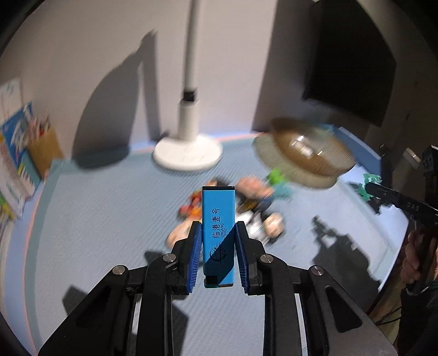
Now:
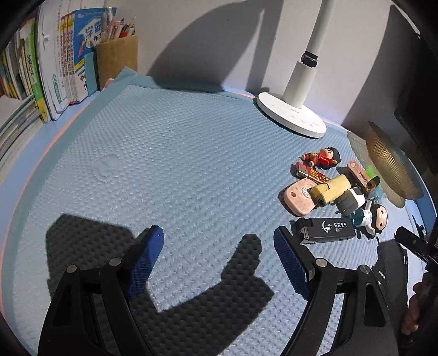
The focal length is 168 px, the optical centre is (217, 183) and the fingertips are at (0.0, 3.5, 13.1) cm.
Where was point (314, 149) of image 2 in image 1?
[204, 183]
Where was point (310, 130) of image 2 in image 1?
[201, 164]
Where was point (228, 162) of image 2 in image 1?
[135, 226]
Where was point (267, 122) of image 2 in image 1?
[162, 173]
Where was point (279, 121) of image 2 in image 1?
[172, 167]
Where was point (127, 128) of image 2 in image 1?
[67, 216]
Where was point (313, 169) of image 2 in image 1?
[197, 206]
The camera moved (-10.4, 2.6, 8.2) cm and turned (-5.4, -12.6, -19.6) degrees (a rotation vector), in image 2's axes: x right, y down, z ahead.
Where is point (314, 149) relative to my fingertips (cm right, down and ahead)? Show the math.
In image 1: (204, 183)
Lens distortion: too large to triangulate
Depth ≈ 23.8 cm
Right of the camera ≈ 15.8 cm
Down from the camera ≈ -5.5 cm
Offset = (right, down, depth) - fingertips = (15.8, -5.5, 23.8) - (0.0, 3.5, 13.1) = (15.8, -9.0, 10.7) cm
Between the fingers? no
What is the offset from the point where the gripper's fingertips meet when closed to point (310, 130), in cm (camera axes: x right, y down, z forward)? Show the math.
In image 1: (201, 164)
Lens distortion: too large to triangulate
Depth ≈ 24.7 cm
Right of the camera ≈ 16.0 cm
Down from the camera ≈ -9.0 cm
Offset = (right, down, depth) - fingertips = (16.0, -9.0, 24.7) - (0.0, 3.5, 13.1) = (16.0, -12.5, 11.6) cm
Between the fingers? no
